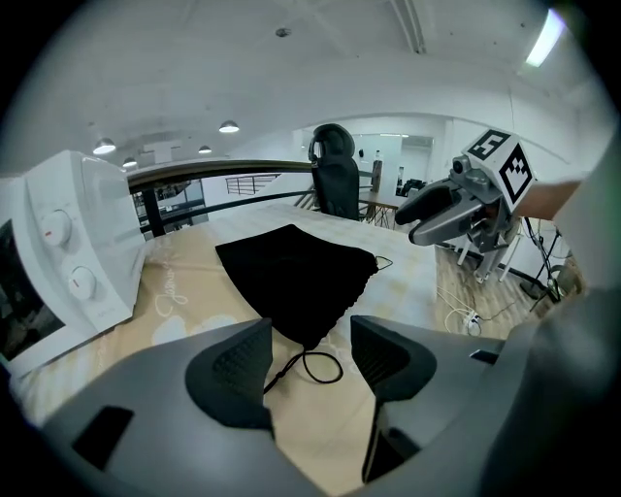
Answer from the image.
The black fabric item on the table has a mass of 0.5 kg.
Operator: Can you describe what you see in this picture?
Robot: A black fabric item with drawstring cords lies on a table covered with a patterned cloth, with a white appliance to the left, a chair behind, and another hand-held gripper with square black-and-white markers to the right.
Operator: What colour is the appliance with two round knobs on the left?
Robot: White
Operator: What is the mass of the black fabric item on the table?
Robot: The black fabric item has a mass of 0.5 kg.
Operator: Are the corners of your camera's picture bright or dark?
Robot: Dark, nearly black
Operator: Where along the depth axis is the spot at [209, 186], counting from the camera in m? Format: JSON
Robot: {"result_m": 5.28}
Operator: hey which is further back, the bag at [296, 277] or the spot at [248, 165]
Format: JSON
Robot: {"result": "spot at [248, 165]"}
